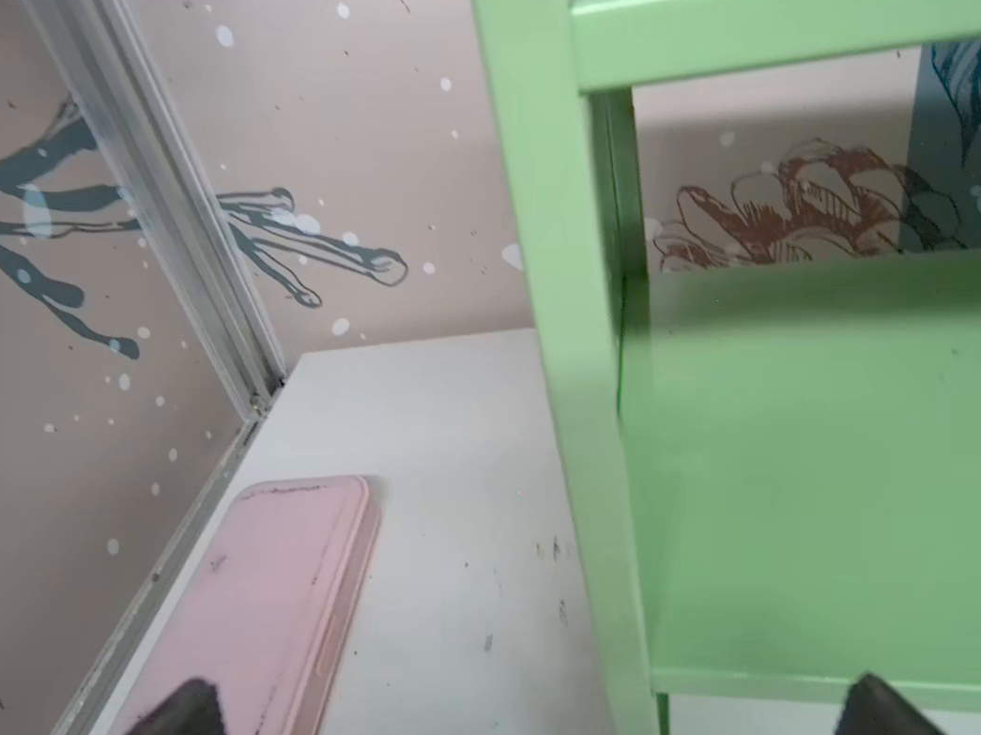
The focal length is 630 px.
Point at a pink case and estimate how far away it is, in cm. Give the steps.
Location: (258, 625)
Endpoints: (145, 663), (322, 712)
Span in the image = √((322 − 145)² + (712 − 663)²) = 184 px
True span ≈ 9.2 cm
Depth = focal length × true span ÷ span in the image = 630 × 9.2 ÷ 184 = 31.5 cm
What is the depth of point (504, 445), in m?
0.430
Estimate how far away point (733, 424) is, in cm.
22.4
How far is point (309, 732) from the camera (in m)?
0.289
